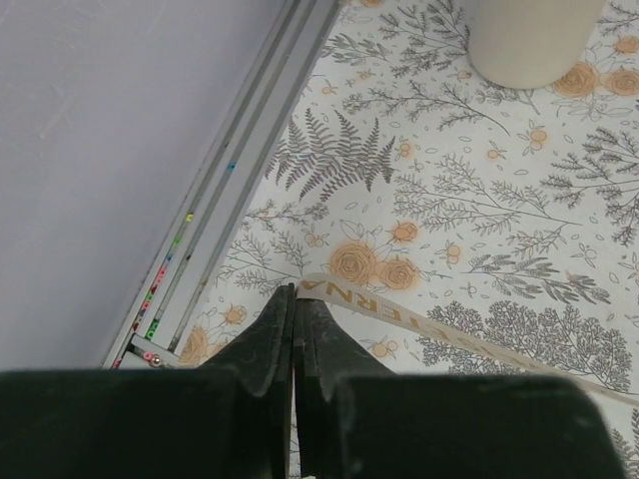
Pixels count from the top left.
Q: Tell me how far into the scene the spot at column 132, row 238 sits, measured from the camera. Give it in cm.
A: approximately 44 centimeters
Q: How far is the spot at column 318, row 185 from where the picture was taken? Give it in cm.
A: approximately 42 centimeters
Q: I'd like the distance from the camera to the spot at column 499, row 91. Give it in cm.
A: approximately 41 centimeters
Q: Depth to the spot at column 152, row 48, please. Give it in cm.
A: approximately 38 centimeters
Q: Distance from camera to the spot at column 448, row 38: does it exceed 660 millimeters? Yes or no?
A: no
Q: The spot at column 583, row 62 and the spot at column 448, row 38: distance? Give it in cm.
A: approximately 12 centimeters
